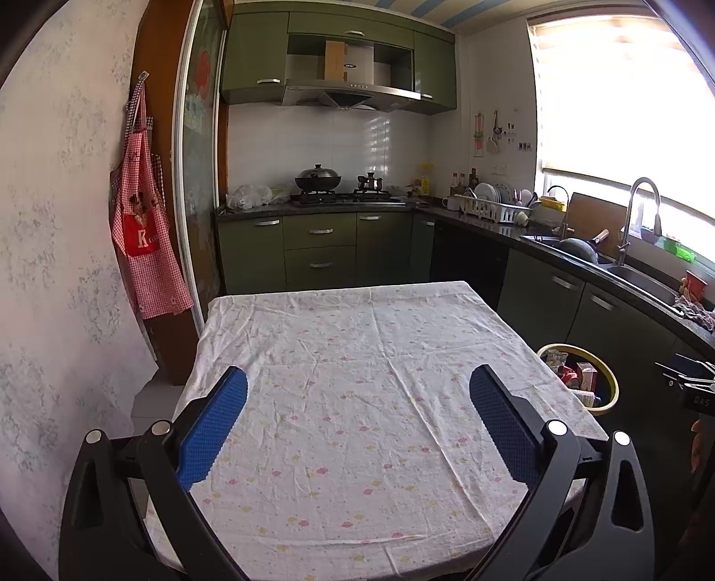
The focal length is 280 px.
- What is the depth value of the point at (x=242, y=458)?
- 25.1 cm
- What is the depth value of the bench at (x=358, y=358)?
- 43.2 cm
- What is the depth value of the point at (x=163, y=301)?
- 91.7 cm
- What is the depth value of the point at (x=282, y=422)?
- 30.7 cm
- What is the depth value of the point at (x=447, y=305)?
- 60.4 cm
- What is the depth value of the point at (x=420, y=201)?
- 195.0 cm
- Please tell me the depth of the point at (x=478, y=347) as seen from the camera.
- 45.5 cm
